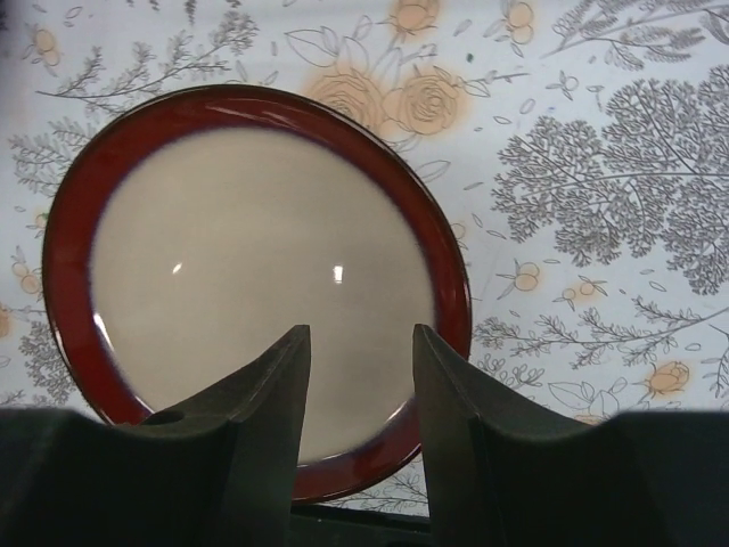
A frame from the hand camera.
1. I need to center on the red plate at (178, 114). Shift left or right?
Left
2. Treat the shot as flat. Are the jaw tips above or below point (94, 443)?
Above
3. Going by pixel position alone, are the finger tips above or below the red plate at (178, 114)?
Below
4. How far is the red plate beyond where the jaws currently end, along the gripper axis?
~3.4 inches
